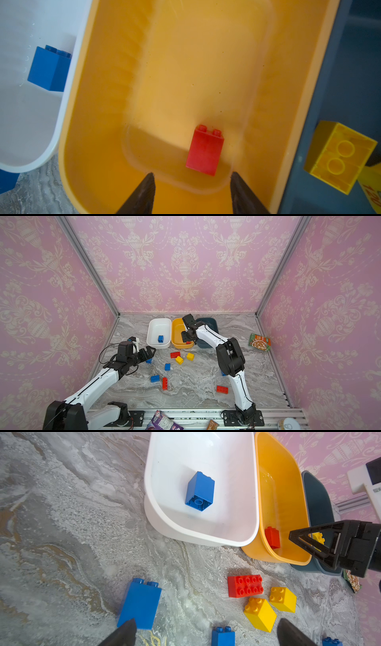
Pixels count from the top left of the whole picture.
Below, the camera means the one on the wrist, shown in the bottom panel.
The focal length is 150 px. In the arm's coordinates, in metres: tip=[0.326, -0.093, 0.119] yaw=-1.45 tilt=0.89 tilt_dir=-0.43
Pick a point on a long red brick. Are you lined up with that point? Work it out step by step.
Long red brick: at (245, 585)
Spot straight below the gripper: (157, 607)
Gap right in the image ≈ 0.137 m
Gap up in the image ≈ 0.025 m
Image right, in the arm's axes = (cos(yaw), sin(yaw)) = (cos(-1.45), sin(-1.45)) = (0.121, -0.993)
Image up, in the arm's axes = (-sin(yaw), cos(yaw)) = (0.993, 0.121)
Move = gap right * image right + gap up * image up = 0.137 * (0.121, -0.993) + 0.025 * (0.993, 0.121) = (0.041, -0.133) m
New position = tip + move = (0.326, -0.093) + (0.041, -0.133) = (0.367, -0.226) m
Length of the move = sqrt(0.041^2 + (-0.133)^2) = 0.139 m
Lined up (within 0.02 m)? 0.139 >= 0.02, so no
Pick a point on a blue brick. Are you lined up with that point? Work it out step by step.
Blue brick: at (200, 491)
Spot straight below the gripper: (157, 607)
Gap right in the image ≈ 0.038 m
Gap up in the image ≈ 0.147 m
Image right, in the arm's axes = (cos(yaw), sin(yaw)) = (cos(-1.45), sin(-1.45)) = (0.121, -0.993)
Image up, in the arm's axes = (-sin(yaw), cos(yaw)) = (0.993, 0.121)
Move = gap right * image right + gap up * image up = 0.038 * (0.121, -0.993) + 0.147 * (0.993, 0.121) = (0.151, -0.020) m
New position = tip + move = (0.326, -0.093) + (0.151, -0.020) = (0.477, -0.113) m
Length of the move = sqrt(0.151^2 + (-0.020)^2) = 0.152 m
Lined up (within 0.02 m)? 0.152 >= 0.02, so no
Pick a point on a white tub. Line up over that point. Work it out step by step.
White tub: at (203, 449)
Spot straight below the gripper: (157, 607)
Gap right in the image ≈ 0.061 m
Gap up in the image ≈ 0.254 m
Image right, in the arm's axes = (cos(yaw), sin(yaw)) = (cos(-1.45), sin(-1.45)) = (0.121, -0.993)
Image up, in the arm's axes = (-sin(yaw), cos(yaw)) = (0.993, 0.121)
Move = gap right * image right + gap up * image up = 0.061 * (0.121, -0.993) + 0.254 * (0.993, 0.121) = (0.260, -0.030) m
New position = tip + move = (0.326, -0.093) + (0.260, -0.030) = (0.586, -0.123) m
Length of the move = sqrt(0.260^2 + (-0.030)^2) = 0.262 m
Lined up before the move (within 0.02 m)? 0.262 >= 0.02, so no
